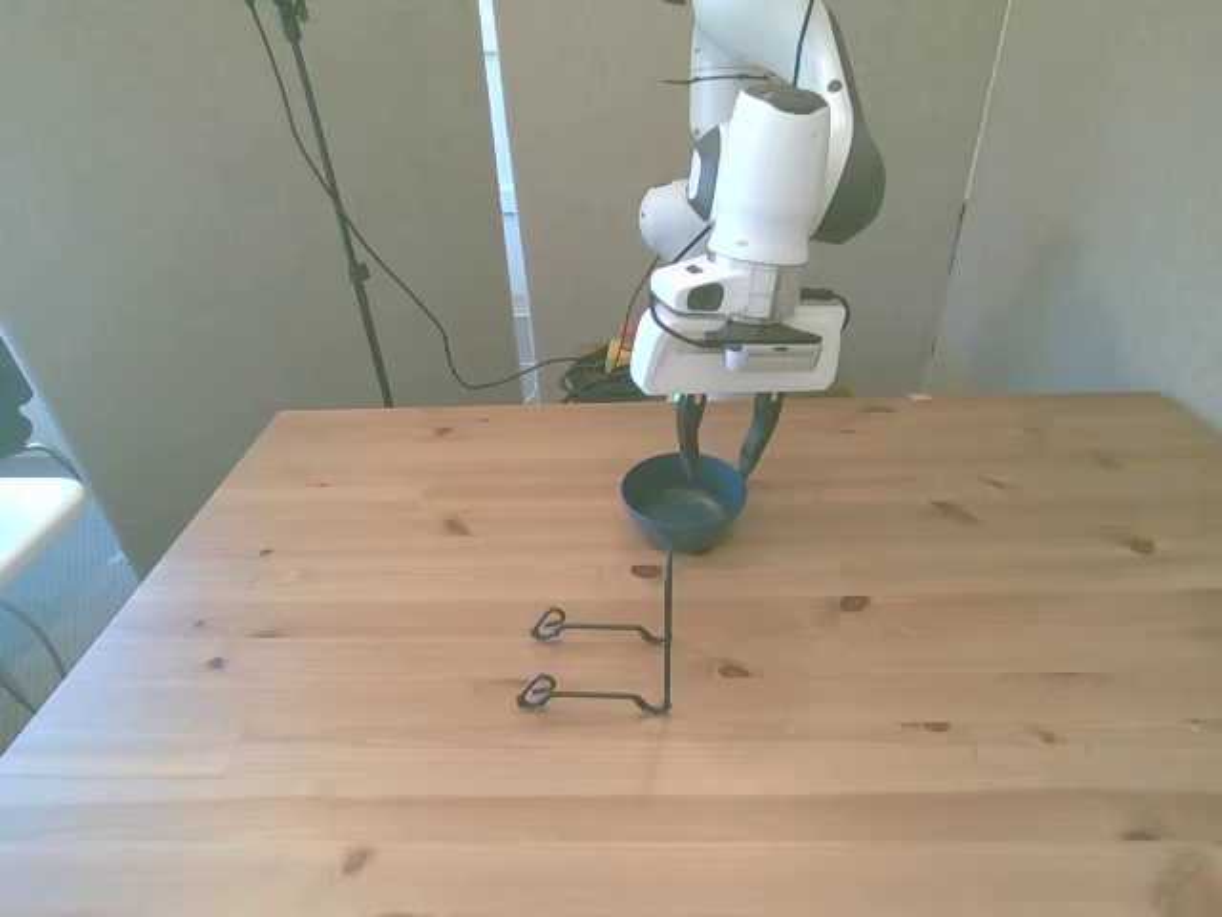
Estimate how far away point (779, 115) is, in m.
0.568
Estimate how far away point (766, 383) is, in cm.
69.5
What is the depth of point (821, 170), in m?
0.597
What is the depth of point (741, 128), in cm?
58.4
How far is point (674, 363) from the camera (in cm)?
65.5
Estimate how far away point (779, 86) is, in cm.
59.9
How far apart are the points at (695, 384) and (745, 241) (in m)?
0.131
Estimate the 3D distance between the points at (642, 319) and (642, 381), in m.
0.055
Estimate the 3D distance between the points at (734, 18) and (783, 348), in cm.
34.1
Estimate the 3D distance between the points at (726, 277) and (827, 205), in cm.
13.7
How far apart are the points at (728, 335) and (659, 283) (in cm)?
7.7
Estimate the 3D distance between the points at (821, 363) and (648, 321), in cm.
17.8
